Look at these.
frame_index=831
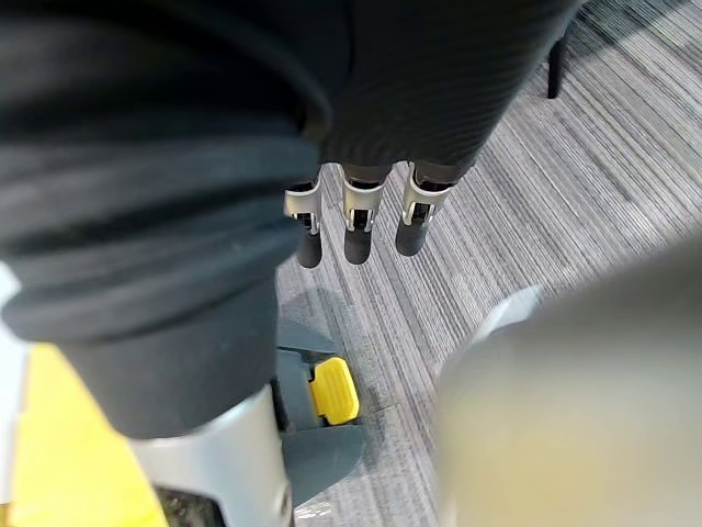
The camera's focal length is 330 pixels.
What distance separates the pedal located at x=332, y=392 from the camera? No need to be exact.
59 cm
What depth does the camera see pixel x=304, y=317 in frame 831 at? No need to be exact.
71 cm
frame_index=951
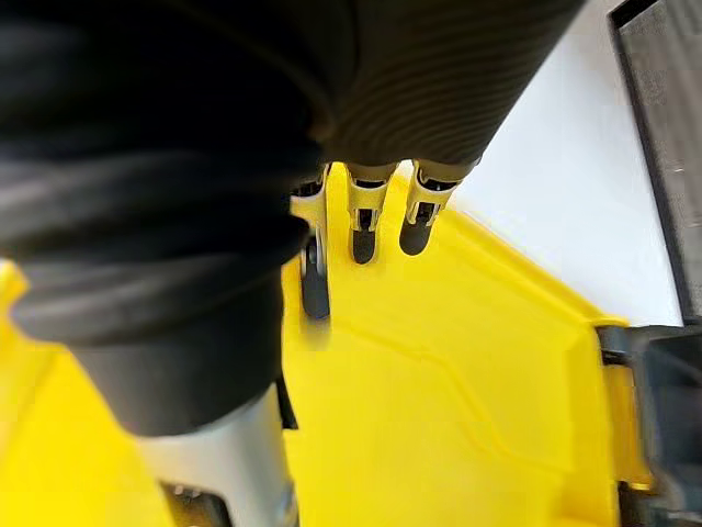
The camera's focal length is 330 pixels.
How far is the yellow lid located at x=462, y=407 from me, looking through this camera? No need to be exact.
24 cm
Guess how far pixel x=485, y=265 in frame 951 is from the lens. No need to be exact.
28 cm
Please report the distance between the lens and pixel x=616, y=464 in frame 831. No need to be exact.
14 cm
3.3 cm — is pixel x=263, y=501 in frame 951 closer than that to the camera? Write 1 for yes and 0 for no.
0
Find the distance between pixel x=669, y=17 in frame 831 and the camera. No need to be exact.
53 cm
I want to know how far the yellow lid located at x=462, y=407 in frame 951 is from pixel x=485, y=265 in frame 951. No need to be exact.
12 cm
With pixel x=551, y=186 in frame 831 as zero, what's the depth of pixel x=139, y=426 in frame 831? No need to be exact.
-50 cm
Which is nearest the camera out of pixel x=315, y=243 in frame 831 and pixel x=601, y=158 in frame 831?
pixel x=315, y=243 in frame 831
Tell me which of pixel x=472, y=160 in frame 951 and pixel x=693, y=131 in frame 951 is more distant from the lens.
pixel x=693, y=131 in frame 951
